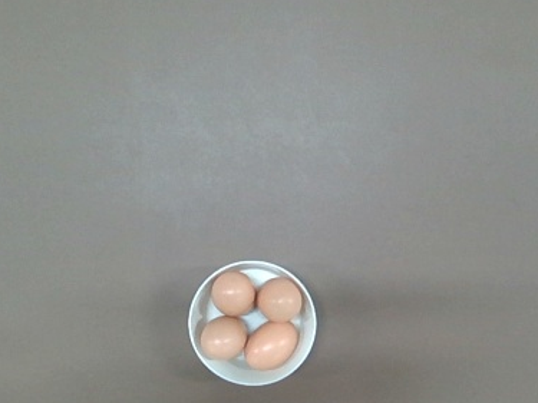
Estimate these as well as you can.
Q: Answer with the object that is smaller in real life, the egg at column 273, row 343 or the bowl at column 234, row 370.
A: egg
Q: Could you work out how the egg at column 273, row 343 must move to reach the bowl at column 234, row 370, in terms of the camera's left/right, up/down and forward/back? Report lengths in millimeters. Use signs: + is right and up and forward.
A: [-37, -27, 12]
